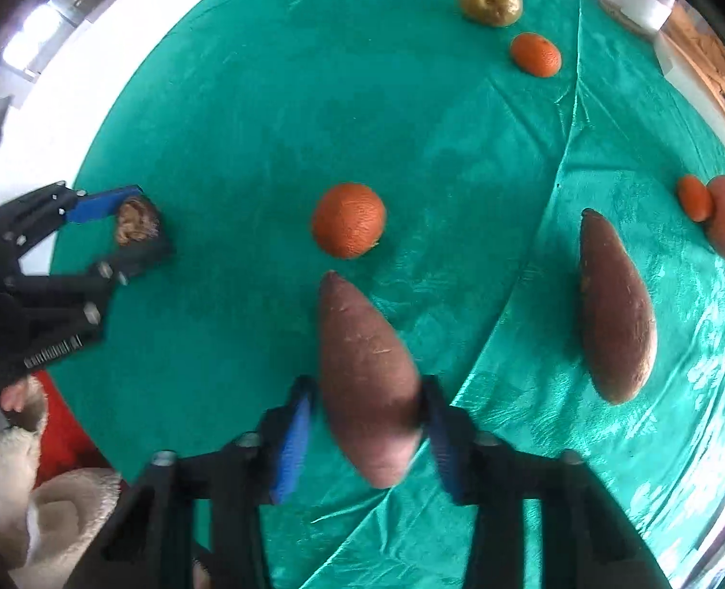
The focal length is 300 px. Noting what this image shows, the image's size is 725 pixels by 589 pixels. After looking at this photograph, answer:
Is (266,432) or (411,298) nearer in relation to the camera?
(266,432)

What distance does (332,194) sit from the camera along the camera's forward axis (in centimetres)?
10.8

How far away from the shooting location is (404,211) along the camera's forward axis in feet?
0.42

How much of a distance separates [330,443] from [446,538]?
8.7cm

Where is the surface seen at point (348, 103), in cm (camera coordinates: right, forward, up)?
(-0.8, 13.7, 10.4)

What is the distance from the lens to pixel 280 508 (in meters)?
0.13

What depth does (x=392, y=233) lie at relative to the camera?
129 mm

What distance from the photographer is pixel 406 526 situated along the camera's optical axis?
119 mm

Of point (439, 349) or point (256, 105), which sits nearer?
point (439, 349)

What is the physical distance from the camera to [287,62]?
14.6 centimetres

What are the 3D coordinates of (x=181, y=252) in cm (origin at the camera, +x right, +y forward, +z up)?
(-10.3, 14.6, 2.5)

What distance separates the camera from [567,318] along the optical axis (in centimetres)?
11.5

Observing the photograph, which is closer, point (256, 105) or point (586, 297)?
point (586, 297)

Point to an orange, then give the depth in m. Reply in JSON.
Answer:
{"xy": [349, 219], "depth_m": 0.105}

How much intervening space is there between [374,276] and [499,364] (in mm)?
69

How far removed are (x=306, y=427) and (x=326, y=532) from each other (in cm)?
8.8

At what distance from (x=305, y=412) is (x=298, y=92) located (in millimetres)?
168

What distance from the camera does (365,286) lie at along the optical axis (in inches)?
5.10
